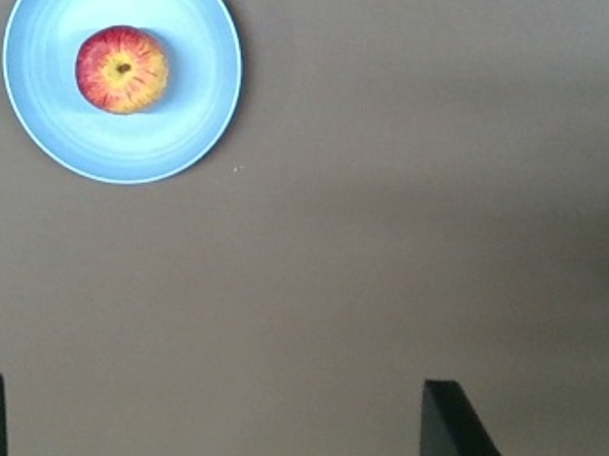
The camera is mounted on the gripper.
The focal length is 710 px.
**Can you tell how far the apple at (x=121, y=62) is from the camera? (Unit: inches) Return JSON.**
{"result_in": 21.2}

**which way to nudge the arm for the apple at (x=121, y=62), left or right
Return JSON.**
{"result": "left"}

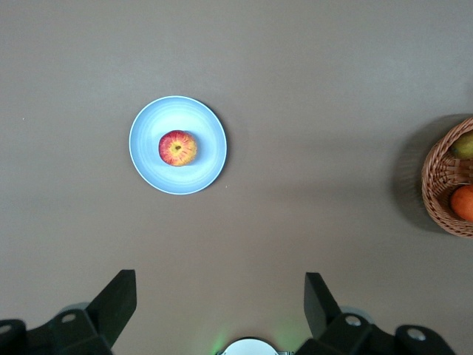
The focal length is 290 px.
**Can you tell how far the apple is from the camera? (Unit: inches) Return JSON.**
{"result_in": 20.9}

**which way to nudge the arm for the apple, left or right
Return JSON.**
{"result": "left"}

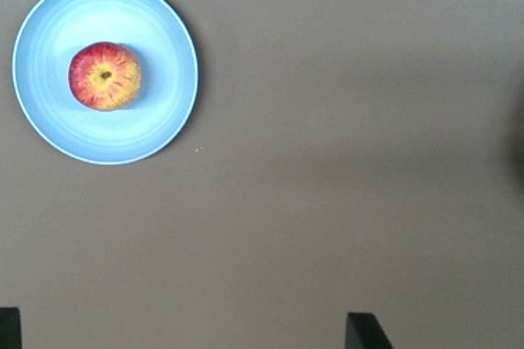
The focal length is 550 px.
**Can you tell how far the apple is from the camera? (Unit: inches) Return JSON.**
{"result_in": 21.2}

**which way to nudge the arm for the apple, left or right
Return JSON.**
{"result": "left"}

